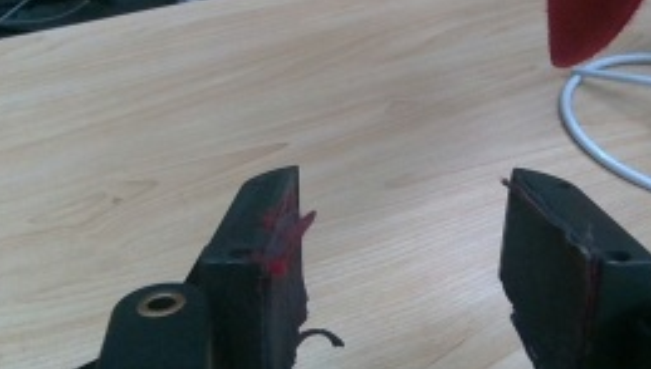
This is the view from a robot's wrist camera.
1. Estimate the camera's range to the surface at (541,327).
3.4 inches
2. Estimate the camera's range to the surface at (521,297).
3.7 inches
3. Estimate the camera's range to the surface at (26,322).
9.0 inches
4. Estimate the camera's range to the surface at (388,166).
11.4 inches
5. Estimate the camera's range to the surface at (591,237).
3.0 inches
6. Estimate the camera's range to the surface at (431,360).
8.2 inches
